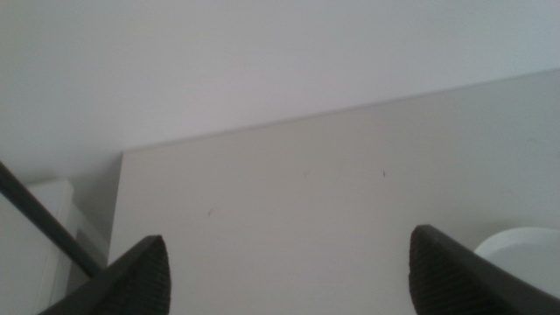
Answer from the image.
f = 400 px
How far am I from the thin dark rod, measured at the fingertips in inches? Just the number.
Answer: 14.0
